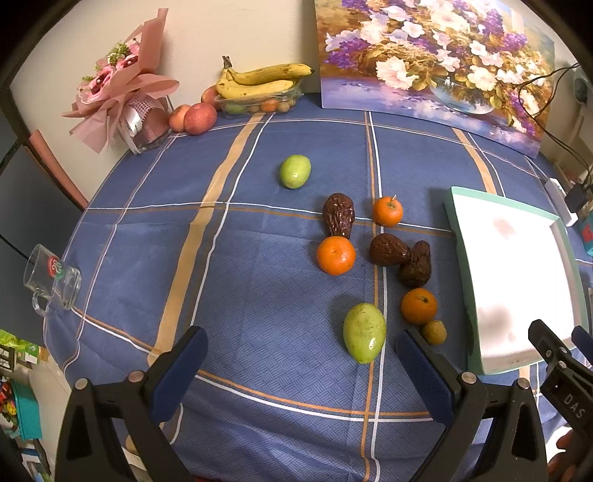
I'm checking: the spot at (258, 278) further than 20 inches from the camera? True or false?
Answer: false
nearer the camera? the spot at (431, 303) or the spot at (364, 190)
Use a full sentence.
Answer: Comparing the spot at (431, 303) with the spot at (364, 190), the nearer to the camera is the spot at (431, 303).
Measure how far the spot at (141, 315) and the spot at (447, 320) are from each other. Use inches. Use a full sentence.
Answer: The spot at (141, 315) and the spot at (447, 320) sit about 14.0 inches from each other.
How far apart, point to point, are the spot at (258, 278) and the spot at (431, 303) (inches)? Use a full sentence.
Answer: distance from the spot at (258, 278) to the spot at (431, 303) is roughly 7.0 inches
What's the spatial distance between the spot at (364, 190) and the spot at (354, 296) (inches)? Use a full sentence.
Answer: The spot at (364, 190) and the spot at (354, 296) sit about 5.7 inches from each other.
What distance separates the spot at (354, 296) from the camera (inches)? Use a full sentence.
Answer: In this image, the depth of the spot at (354, 296) is roughly 8.7 inches.
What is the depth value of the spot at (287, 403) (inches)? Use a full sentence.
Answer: The distance between the lens and the spot at (287, 403) is 7.1 inches.
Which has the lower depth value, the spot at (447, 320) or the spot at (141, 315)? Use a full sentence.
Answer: Of the spot at (141, 315) and the spot at (447, 320), the one nearer the lens is the spot at (447, 320).
